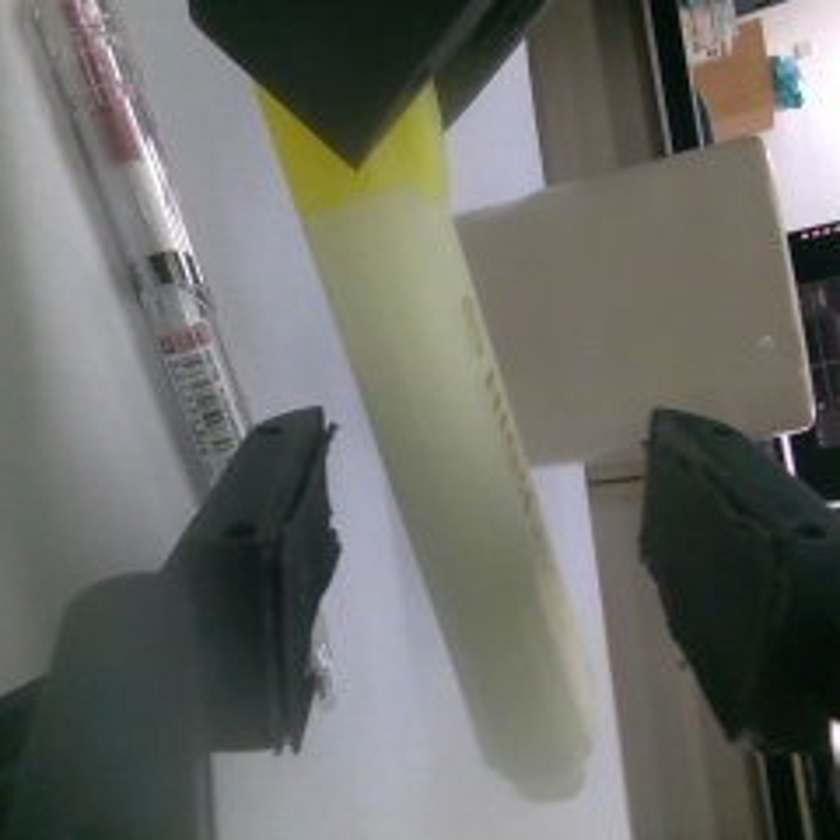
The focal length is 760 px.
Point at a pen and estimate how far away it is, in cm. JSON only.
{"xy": [82, 36], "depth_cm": 12.0}
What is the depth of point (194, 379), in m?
0.13
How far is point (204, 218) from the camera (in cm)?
15.4
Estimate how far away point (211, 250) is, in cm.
15.5
